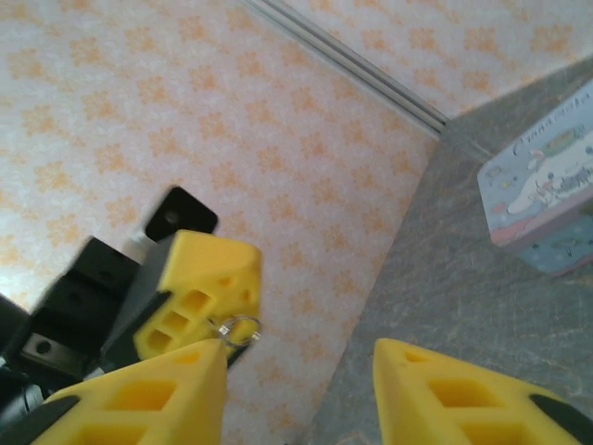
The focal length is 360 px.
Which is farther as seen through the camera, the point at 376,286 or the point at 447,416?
the point at 376,286

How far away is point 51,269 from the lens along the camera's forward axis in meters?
0.59

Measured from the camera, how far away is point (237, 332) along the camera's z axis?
0.516ft

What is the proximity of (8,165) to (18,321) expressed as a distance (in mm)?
519

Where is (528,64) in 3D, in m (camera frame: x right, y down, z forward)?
(0.357, -0.242, 0.561)

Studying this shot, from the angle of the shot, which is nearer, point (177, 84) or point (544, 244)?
point (544, 244)

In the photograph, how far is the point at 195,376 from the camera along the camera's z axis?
7.1 cm

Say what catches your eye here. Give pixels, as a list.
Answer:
- small metal ring [239, 326]

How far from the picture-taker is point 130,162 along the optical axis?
25.05 inches

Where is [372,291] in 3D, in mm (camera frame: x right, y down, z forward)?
(135, 135, 680)

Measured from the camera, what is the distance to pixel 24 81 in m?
0.60

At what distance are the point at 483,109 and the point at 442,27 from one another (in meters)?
0.17

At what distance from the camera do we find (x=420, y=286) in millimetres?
554

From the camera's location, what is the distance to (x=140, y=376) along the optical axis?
7.2cm

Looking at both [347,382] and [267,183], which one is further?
[267,183]

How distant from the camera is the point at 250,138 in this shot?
69.7 centimetres

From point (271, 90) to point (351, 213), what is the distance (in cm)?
29.3

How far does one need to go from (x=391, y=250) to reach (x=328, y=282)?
0.14 metres
